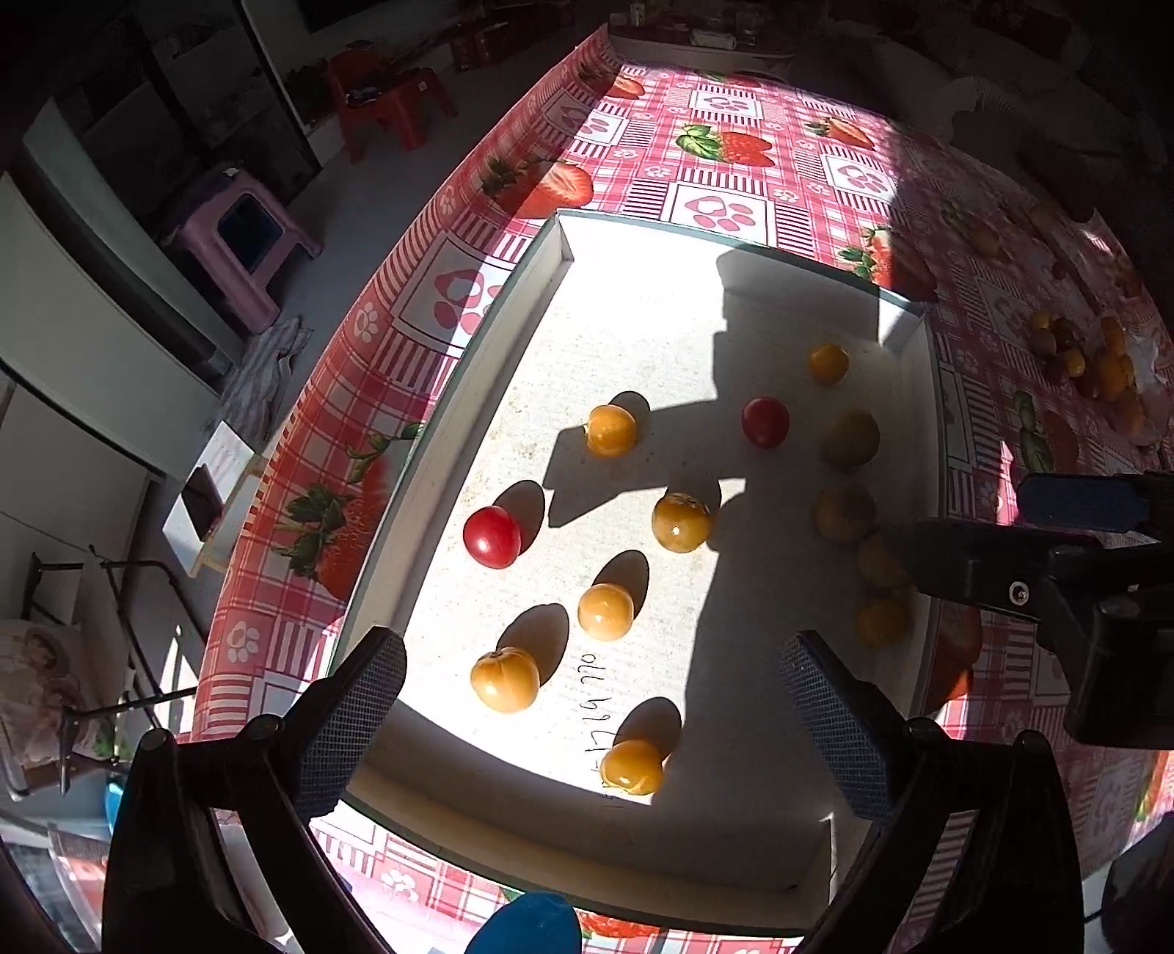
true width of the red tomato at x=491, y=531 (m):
0.02
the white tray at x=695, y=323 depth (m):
0.21
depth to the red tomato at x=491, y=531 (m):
0.16
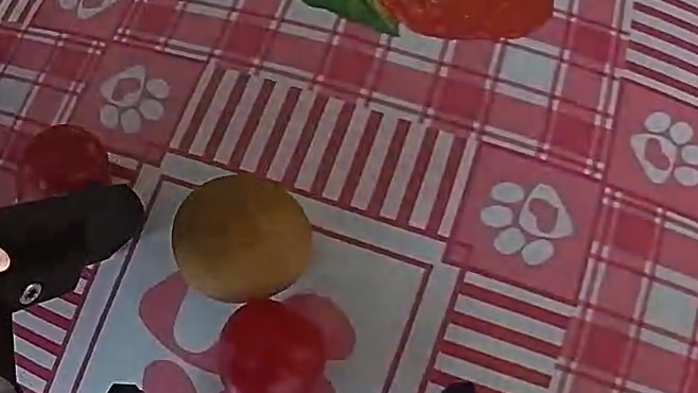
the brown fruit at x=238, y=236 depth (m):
0.12
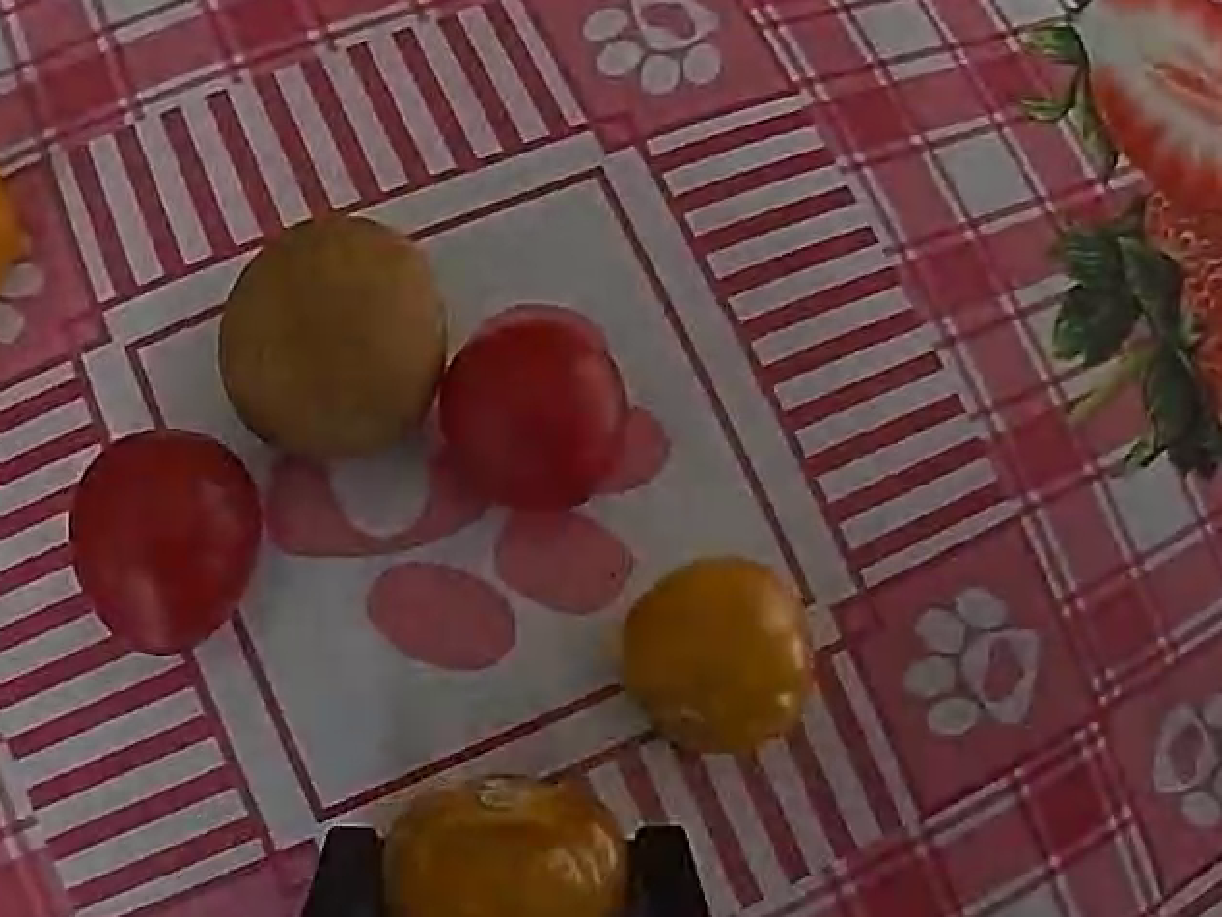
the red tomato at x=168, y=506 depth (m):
0.12
